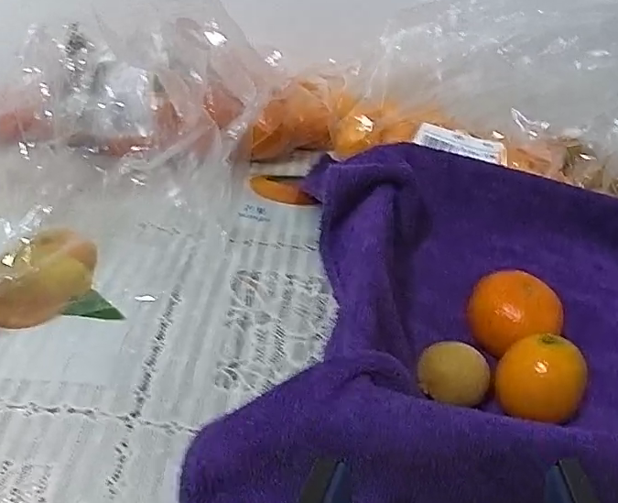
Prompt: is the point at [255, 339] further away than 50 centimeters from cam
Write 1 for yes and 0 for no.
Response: 0

